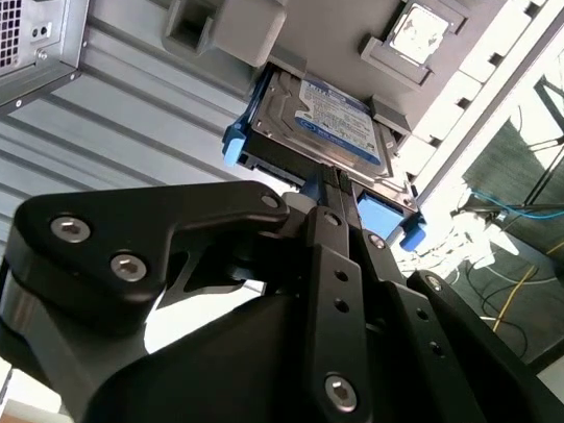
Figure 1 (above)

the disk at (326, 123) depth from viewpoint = 10.1 inches
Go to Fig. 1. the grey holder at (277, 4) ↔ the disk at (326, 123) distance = 3.3 inches
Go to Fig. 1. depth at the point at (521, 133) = 47.0 inches
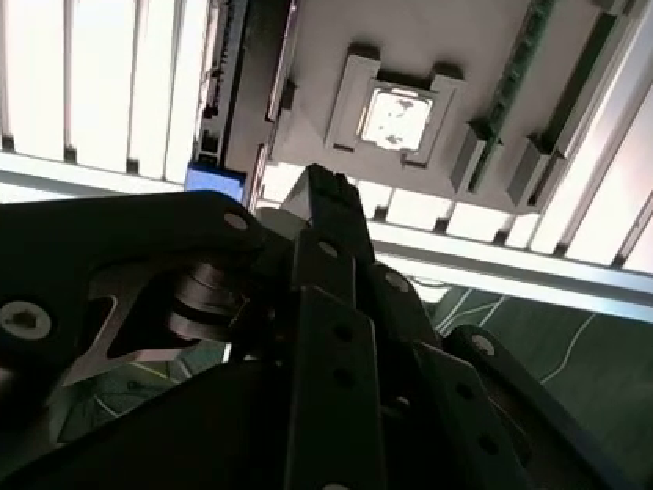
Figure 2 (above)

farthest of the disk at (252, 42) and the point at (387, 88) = the point at (387, 88)
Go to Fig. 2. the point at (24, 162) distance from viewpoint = 14.9 inches
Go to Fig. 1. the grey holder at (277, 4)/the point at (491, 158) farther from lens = the point at (491, 158)
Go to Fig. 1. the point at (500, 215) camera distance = 50.6 inches
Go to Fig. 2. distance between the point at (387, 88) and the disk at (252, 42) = 6.3 inches
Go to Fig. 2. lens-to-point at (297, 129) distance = 14.2 inches
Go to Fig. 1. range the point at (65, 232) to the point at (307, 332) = 1.8 inches
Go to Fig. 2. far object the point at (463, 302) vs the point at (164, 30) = the point at (463, 302)
